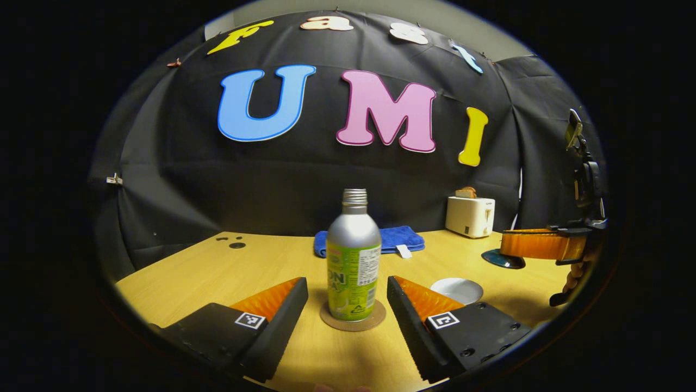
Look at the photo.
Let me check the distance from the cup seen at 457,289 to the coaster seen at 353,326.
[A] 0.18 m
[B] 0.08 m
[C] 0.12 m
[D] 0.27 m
A
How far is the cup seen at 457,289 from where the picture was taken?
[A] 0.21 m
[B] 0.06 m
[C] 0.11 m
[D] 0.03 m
A
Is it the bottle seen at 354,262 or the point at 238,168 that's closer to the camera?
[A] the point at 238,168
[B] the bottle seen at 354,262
B
